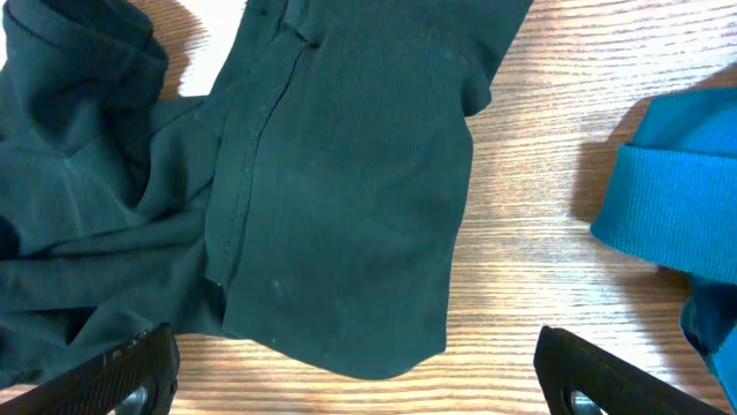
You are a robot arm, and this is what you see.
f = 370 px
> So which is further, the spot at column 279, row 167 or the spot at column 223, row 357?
the spot at column 223, row 357
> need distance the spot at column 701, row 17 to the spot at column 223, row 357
~327 mm
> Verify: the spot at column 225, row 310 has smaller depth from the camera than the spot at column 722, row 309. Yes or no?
no
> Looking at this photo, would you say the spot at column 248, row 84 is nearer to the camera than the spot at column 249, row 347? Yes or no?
yes
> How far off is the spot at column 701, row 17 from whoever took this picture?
~161 mm
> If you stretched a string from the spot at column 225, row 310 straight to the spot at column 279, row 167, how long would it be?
~101 mm
